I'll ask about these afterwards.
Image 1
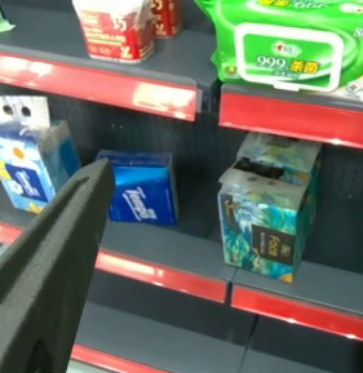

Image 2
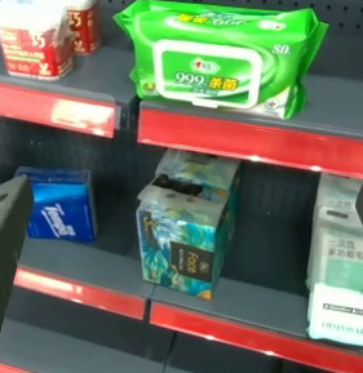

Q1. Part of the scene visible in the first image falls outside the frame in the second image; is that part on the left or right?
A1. left

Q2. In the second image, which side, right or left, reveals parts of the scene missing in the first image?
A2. right

